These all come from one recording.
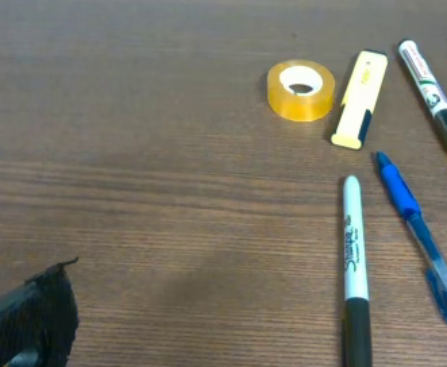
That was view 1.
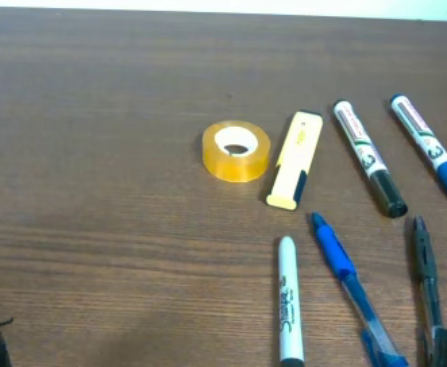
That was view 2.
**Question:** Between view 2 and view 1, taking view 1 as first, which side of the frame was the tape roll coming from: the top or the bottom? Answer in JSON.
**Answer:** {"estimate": "the top"}

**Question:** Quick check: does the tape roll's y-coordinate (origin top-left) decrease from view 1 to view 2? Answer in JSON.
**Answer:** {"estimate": "no"}

